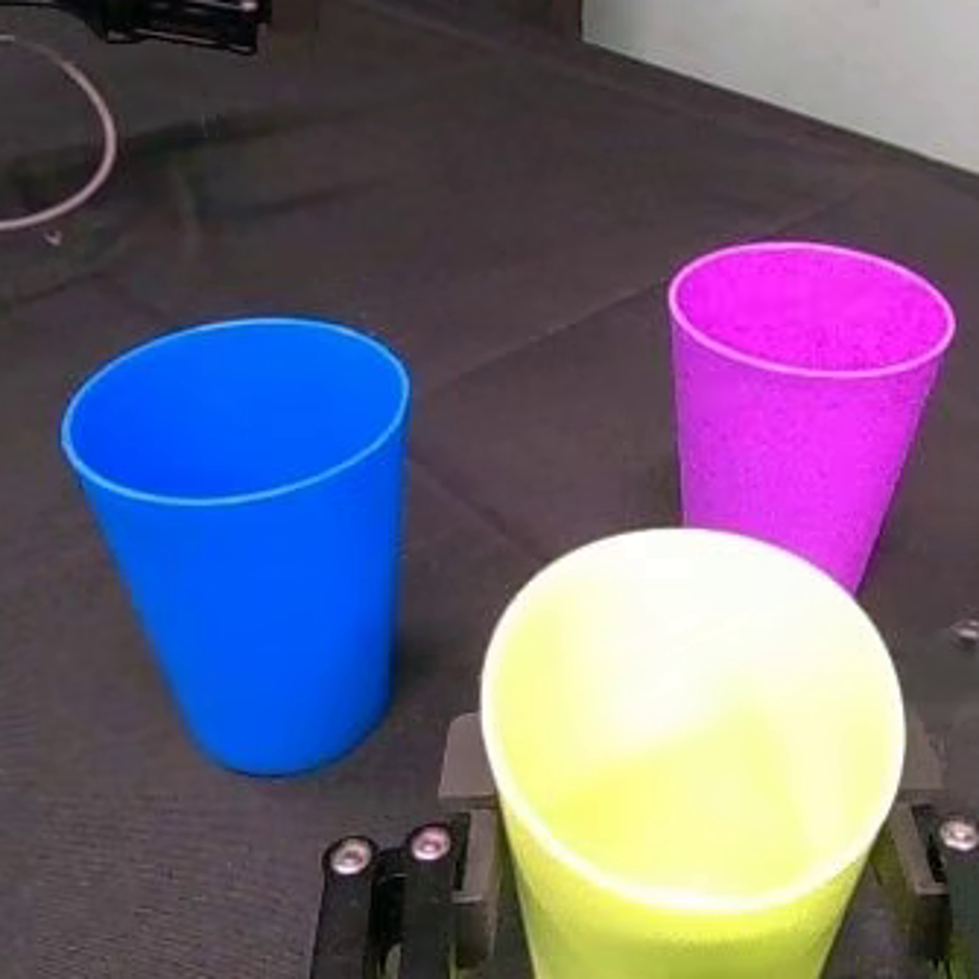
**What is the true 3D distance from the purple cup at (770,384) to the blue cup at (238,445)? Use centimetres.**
Best guess: 11.7 cm.

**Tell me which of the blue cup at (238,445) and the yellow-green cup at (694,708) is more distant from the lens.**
Looks like the blue cup.

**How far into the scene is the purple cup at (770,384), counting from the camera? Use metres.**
It's about 0.235 m away.

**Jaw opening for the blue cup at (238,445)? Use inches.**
Roughly 2.1 in.

